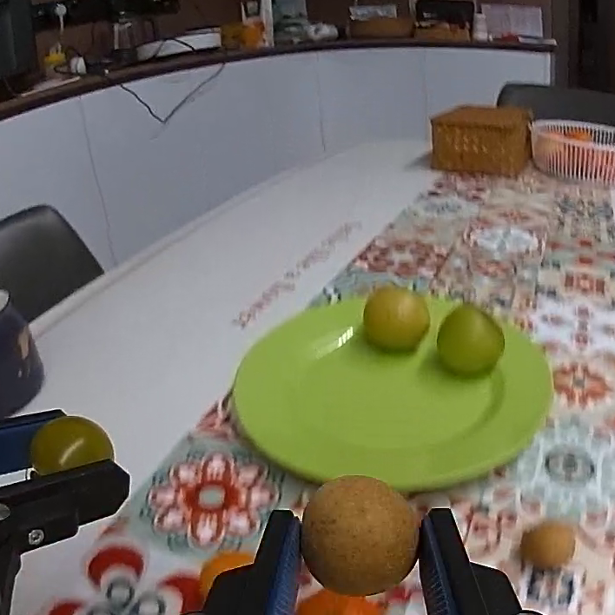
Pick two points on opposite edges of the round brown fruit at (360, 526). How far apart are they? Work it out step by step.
True span ≈ 2.7 cm
Edges: (358, 597), (363, 476)
Span in the image = √((363 - 358)² + (597 - 476)²) = 121 px
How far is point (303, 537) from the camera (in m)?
0.114
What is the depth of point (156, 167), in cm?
124.7
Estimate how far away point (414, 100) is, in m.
1.825
